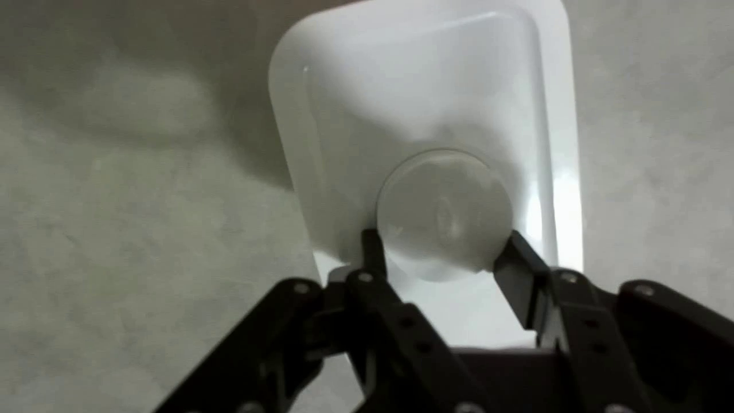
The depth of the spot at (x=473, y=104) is 15.5 cm.
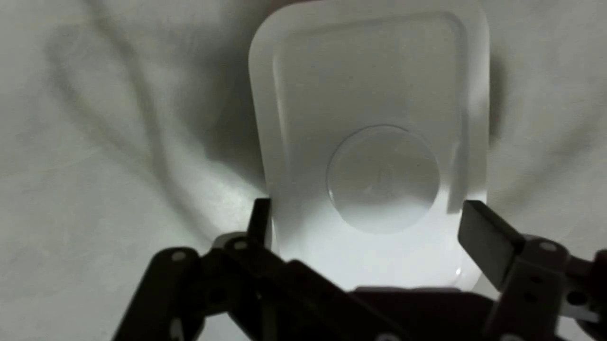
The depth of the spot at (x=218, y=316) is 21.7 cm.
